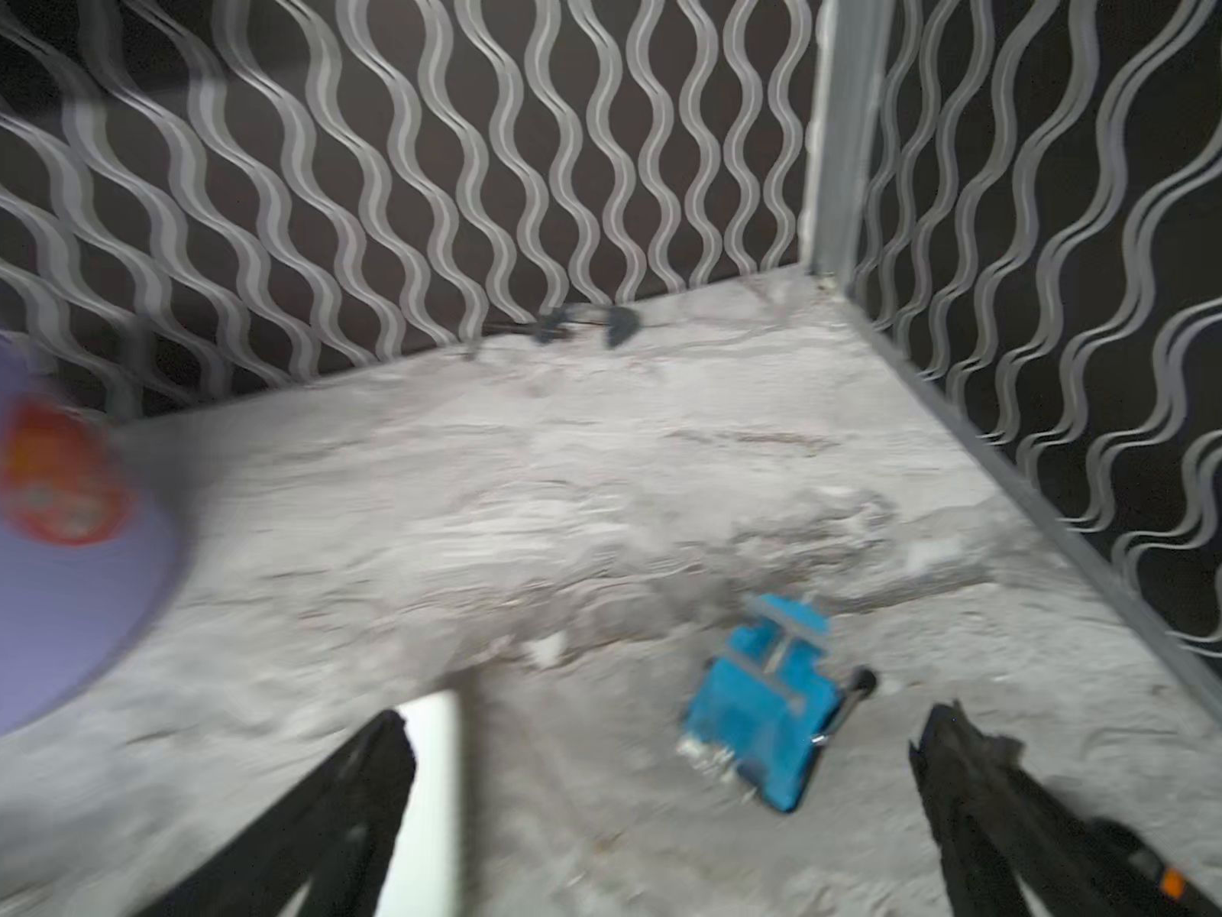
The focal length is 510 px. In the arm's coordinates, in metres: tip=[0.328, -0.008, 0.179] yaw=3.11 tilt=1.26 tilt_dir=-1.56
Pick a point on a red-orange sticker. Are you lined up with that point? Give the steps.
Red-orange sticker: pixel (59, 488)
Where the gripper would land, going straight down: (714, 890)
Offset right in the image ≈ -0.335 m
Offset up in the image ≈ 0.144 m
Image right, in the arm's axes = (cos(yaw), sin(yaw)) = (cos(3.11), sin(3.11)) = (-1.000, 0.032)
Image up, in the arm's axes = (-sin(yaw), cos(yaw)) = (-0.032, -1.000)
Move = offset right × image right + offset up × image up = -0.335 × (-1.000, 0.032) + 0.144 × (-0.032, -1.000) = (0.330, -0.155) m
Target = tip + move = (0.328, -0.008) + (0.330, -0.155) = (0.658, -0.163) m
Distance to move = √(0.330² + (-0.155)²) = 0.365 m
Lined up (within 0.02 m)? 0.365 ≥ 0.02, so no
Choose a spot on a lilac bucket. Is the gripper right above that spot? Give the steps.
Lilac bucket: pixel (64, 539)
Where the gripper would land, going straight down: (714, 890)
Offset right in the image ≈ -0.335 m
Offset up in the image ≈ 0.127 m
Image right, in the arm's axes = (cos(yaw), sin(yaw)) = (cos(3.11), sin(3.11)) = (-1.000, 0.032)
Image up, in the arm's axes = (-sin(yaw), cos(yaw)) = (-0.032, -1.000)
Move = offset right × image right + offset up × image up = -0.335 × (-1.000, 0.032) + 0.127 × (-0.032, -1.000) = (0.331, -0.138) m
Target = tip + move = (0.328, -0.008) + (0.331, -0.138) = (0.659, -0.146) m
Distance to move = √(0.331² + (-0.138)²) = 0.359 m
Lined up (within 0.02 m)? 0.359 ≥ 0.02, so no
